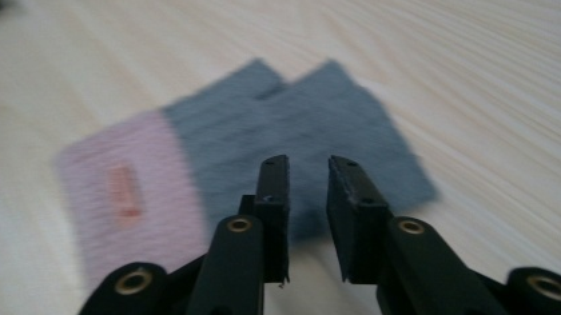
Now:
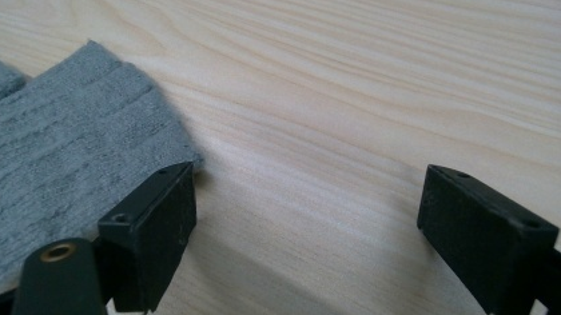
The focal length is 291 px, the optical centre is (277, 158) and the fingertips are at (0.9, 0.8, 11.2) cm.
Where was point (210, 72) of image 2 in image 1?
[428, 111]
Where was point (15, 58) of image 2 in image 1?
[266, 58]
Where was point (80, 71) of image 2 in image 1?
[326, 86]
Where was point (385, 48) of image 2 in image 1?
out of view
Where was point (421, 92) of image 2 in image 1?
out of view
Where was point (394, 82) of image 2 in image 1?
out of view
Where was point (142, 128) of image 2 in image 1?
[385, 153]
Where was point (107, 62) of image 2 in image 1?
[346, 82]
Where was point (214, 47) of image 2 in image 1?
[430, 86]
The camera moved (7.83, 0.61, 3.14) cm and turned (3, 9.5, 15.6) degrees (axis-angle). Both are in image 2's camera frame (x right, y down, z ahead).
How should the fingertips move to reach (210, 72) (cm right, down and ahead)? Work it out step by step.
Match in image 1: (428, 111)
Lens distortion: small
Corrected for the turn = (428, 111) rotated by (-3, -9.5, -15.6) degrees = (356, 99)
Parallax in x = 356 - 210 = 146 px
Pixels from centre = 356 - 277 = 79 px
Depth = (focal length * move right - pixels from centre * move ahead) / parallax = (291 * 7.83 - 79 * 3.14) / 146 = (2278.53 - 248.06) / 146 = 2030.47 / 146 = 13.9 cm
Right of the camera = (x - centre x) * depth / focal length = (210 - 277) * 13.9 / 291 = -3.2 cm
Down from the camera = (y - centre y) * depth / focal length = (72 - 158) * 13.9 / 291 = -4.1 cm
From the fingertips = (right, down, depth) - fingertips = (-3.2, -4.1, 13.9) - (0.9, 0.8, 11.2) = (-4.1, -4.9, 2.7) cm
Between the fingers? no
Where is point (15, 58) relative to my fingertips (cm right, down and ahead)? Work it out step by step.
Match in image 1: (266, 58)
Lens distortion: small
Corrected for the turn = (266, 58) rotated by (-3, -9.5, -15.6) degrees = (193, 85)
Parallax in x = 193 - 15 = 178 px
Pixels from centre = 193 - 277 = -84 px
Depth = (focal length * move right - pixels from centre * move ahead) / parallax = (291 * 7.83 - (-84) * 3.14) / 178 = (2278.53 - (-263.76)) / 178 = 2542.29 / 178 = 14.3 cm
Right of the camera ~ -13.0 cm
Down from the camera ~ -5.0 cm
From the fingertips = (right, down, depth) - fingertips = (-13.0, -5.0, 14.3) - (0.9, 0.8, 11.2) = (-13.9, -5.8, 3.1) cm
Between the fingers? no
